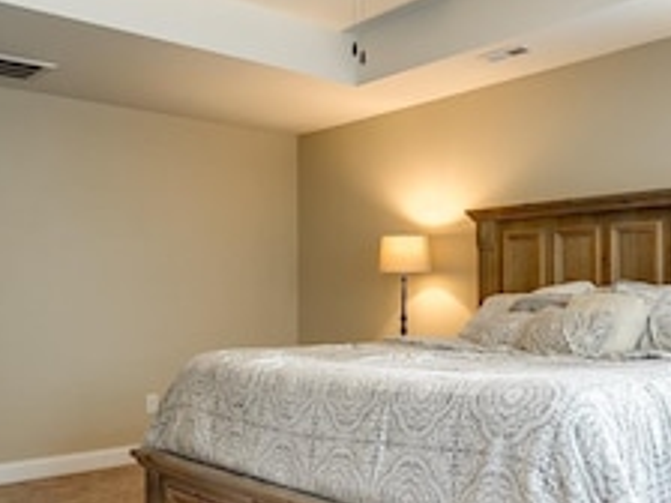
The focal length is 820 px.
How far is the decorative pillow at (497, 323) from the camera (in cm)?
403.7
